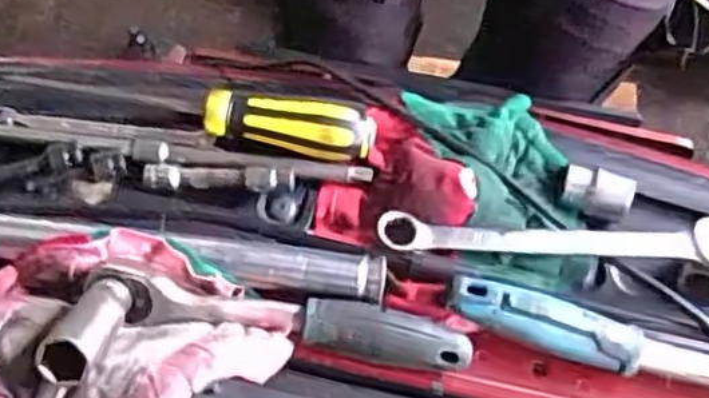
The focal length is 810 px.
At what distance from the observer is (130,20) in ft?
5.820

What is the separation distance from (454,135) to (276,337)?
17.4cm

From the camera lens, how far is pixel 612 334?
0.434 m

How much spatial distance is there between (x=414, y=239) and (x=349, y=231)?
0.040 metres

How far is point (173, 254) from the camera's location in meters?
0.431

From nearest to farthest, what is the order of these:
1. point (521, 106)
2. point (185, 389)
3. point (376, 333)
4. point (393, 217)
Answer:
point (185, 389) < point (376, 333) < point (393, 217) < point (521, 106)

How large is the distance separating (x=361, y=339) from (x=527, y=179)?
153mm

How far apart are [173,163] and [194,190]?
2.3 cm

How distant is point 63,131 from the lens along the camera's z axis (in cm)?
50.9

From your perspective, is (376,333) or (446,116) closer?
(376,333)

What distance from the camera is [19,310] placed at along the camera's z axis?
404 mm

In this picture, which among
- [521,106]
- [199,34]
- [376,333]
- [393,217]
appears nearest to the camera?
[376,333]

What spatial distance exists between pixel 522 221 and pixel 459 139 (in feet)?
0.205

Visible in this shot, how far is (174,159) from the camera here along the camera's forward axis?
1.615ft

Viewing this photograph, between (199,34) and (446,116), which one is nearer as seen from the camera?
(446,116)

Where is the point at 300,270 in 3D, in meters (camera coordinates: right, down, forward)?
(-0.030, 0.038, 0.439)

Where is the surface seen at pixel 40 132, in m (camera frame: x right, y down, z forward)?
(-0.202, -0.042, 0.504)

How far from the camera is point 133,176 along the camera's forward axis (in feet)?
1.596

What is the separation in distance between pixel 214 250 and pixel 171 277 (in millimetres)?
27

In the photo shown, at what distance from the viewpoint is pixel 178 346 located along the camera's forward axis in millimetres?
390

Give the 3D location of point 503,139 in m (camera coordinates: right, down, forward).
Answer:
(0.093, -0.038, 0.515)

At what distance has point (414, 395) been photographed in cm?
42.2
